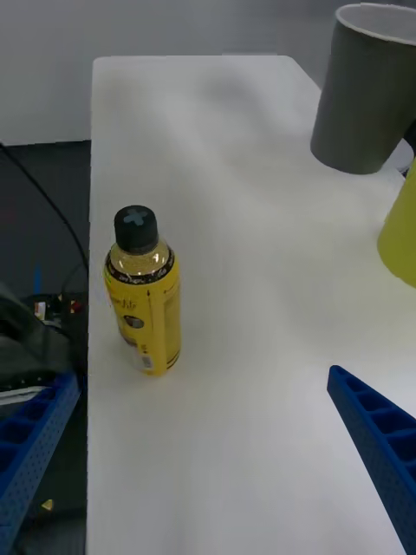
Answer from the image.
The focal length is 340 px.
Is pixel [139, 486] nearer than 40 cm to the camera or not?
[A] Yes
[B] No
A
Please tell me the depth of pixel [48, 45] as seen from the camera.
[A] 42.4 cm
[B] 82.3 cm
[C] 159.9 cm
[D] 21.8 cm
C
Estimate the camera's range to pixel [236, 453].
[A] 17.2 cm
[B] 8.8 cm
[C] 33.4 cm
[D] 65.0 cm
C
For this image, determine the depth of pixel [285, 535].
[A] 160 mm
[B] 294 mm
B
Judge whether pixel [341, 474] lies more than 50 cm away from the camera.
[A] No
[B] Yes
A
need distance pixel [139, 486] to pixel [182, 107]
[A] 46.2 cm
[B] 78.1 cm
B
